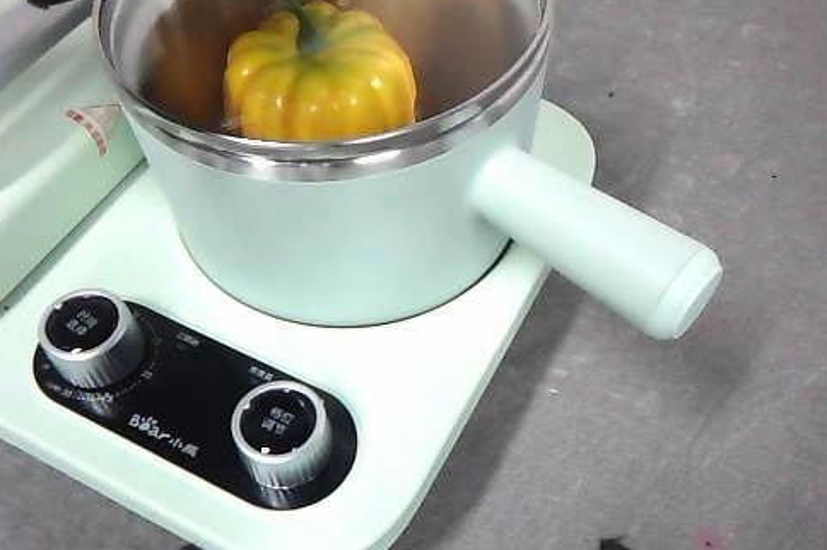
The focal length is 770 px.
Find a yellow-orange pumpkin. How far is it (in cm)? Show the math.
Location: (320, 70)
Edge pixels: (225, 75), (411, 65)
Span in pixels = sqrt((411 - 225)^2 + (75 - 65)^2) = 186 px
Physical span: about 7.7 cm
Distance = focal length * physical span / span in pixels = 770 * 7.7 / 186 = 31.9 cm
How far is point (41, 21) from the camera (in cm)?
29.6
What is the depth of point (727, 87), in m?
0.459
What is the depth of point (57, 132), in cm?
31.8
